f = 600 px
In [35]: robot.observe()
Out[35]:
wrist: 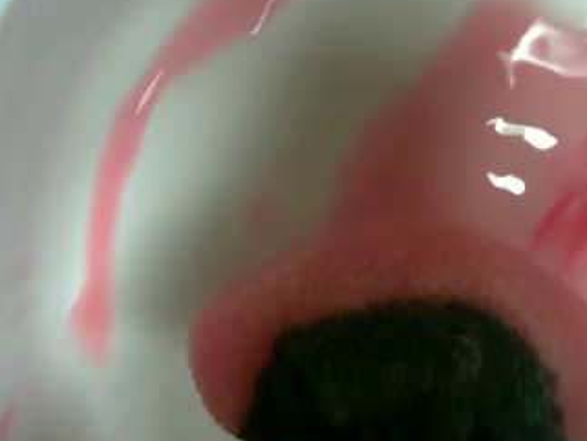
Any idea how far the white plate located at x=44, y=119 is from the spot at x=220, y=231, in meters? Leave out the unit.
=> 0.033
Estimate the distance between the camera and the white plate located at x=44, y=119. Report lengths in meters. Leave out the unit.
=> 0.106
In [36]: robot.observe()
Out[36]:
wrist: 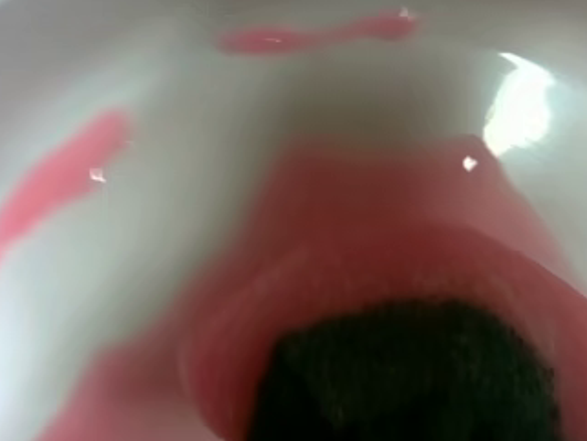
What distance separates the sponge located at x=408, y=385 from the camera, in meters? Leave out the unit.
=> 0.076
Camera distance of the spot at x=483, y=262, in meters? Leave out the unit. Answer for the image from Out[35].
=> 0.088
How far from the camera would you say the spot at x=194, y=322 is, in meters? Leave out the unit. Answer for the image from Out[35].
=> 0.105
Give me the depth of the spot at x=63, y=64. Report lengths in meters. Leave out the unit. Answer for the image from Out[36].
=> 0.100
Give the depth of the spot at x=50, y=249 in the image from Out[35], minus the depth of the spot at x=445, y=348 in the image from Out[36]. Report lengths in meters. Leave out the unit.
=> 0.032
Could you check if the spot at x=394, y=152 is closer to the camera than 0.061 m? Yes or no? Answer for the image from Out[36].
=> no
